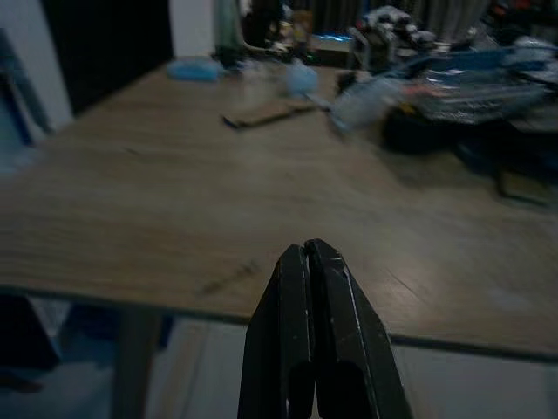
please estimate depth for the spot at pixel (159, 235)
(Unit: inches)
I'd say 11.1 in.
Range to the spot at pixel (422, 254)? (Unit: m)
Roughly 0.274 m from the viewpoint.
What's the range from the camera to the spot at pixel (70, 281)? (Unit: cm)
I'd estimate 23.9 cm.
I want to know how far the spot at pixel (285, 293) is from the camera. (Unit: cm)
It's 8.0 cm away.
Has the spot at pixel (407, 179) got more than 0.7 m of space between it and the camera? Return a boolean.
false
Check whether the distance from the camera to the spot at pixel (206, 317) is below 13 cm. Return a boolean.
false
